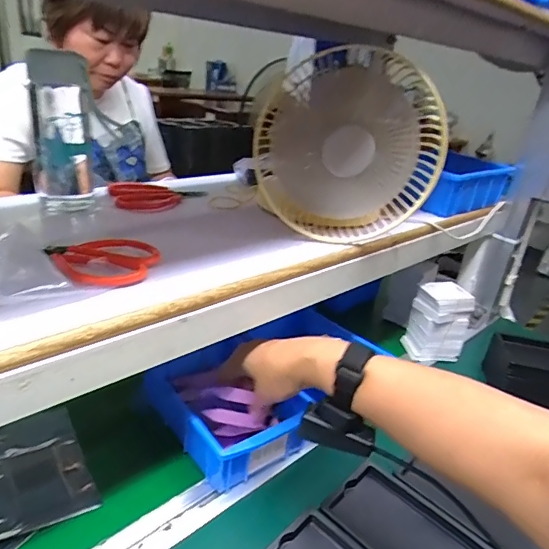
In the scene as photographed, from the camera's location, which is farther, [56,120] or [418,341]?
[418,341]

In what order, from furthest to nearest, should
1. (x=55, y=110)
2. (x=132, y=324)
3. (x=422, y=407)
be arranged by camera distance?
(x=55, y=110) > (x=422, y=407) > (x=132, y=324)

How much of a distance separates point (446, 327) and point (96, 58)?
2.573 ft

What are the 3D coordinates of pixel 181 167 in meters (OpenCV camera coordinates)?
(-0.248, -0.284, 1.242)

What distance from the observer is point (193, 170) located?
1.265 meters

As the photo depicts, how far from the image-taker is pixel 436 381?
1.273 feet

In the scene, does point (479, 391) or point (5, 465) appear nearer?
point (479, 391)

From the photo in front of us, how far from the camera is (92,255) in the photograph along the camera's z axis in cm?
39.4

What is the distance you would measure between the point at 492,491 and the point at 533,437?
2.14 inches

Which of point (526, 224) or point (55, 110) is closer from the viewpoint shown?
point (55, 110)

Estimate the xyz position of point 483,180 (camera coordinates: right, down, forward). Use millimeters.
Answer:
(306, -138, 683)

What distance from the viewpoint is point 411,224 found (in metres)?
0.640

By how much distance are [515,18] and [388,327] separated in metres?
0.515

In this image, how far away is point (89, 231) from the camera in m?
0.504

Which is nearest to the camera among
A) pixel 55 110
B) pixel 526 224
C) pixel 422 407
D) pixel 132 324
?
pixel 132 324

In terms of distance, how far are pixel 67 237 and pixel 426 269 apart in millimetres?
567

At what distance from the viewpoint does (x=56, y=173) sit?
0.508 metres

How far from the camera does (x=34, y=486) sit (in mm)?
463

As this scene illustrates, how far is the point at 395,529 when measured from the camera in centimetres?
48.4

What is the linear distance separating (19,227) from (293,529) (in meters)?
0.409

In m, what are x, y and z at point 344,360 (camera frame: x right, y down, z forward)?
(0.063, 0.078, 0.423)

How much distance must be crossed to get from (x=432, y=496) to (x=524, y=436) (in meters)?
0.185

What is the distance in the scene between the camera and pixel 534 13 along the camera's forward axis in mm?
522
